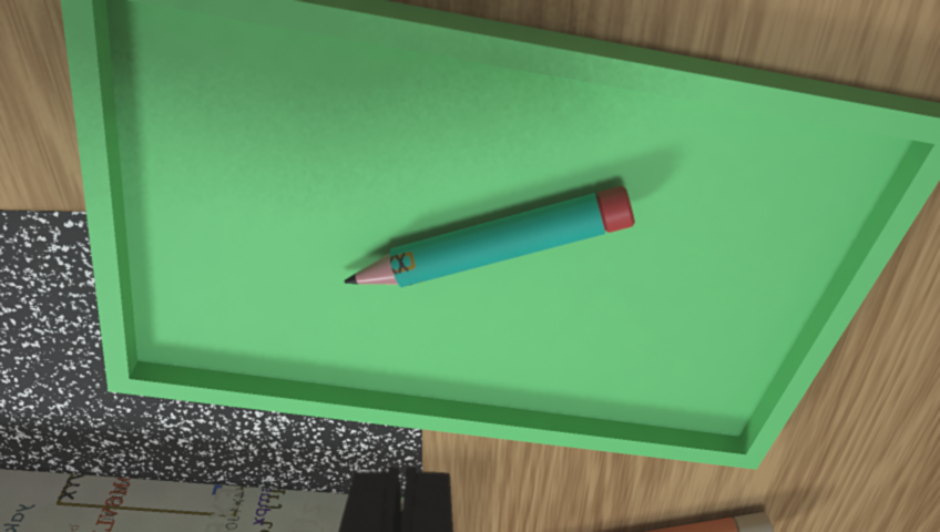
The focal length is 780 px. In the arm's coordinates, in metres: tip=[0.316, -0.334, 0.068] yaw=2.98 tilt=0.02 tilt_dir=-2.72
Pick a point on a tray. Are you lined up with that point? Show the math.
Tray: pixel (455, 134)
Going straight down, the gripper lands at: (429, 135)
Offset right in the picture ≈ 0.007 m
Offset up in the picture ≈ 0.000 m
Picture right, in the arm's axes = (cos(yaw), sin(yaw)) = (cos(2.98), sin(2.98)) = (-0.987, 0.161)
Picture up, in the arm's axes = (-sin(yaw), cos(yaw)) = (-0.161, -0.987)
Move = offset right × picture right + offset up × picture up = 0.007 × (-0.987, 0.161) + 0.000 × (-0.161, -0.987) = (-0.007, 0.001) m
New position = tip + move = (0.316, -0.334) + (-0.007, 0.001) = (0.309, -0.333) m
Length of the move = √((-0.007)² + 0.001²) = 0.007 m
Lined up (within 0.02 m)? 0.007 < 0.02, so yes
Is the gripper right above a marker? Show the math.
Marker: pixel (501, 239)
Going straight down, the gripper lands at: (429, 135)
Offset right in the picture ≈ 0.020 m
Offset up in the picture ≈ -0.027 m
Picture right, in the arm's axes = (cos(yaw), sin(yaw)) = (cos(2.98), sin(2.98)) = (-0.987, 0.161)
Picture up, in the arm's axes = (-sin(yaw), cos(yaw)) = (-0.161, -0.987)
Move = offset right × picture right + offset up × picture up = 0.020 × (-0.987, 0.161) + (-0.027) × (-0.161, -0.987) = (-0.015, 0.030) m
New position = tip + move = (0.316, -0.334) + (-0.015, 0.030) = (0.301, -0.304) m
Length of the move = √((-0.015)² + 0.030²) = 0.034 m
Lined up (within 0.02 m)? 0.034 ≥ 0.02, so no
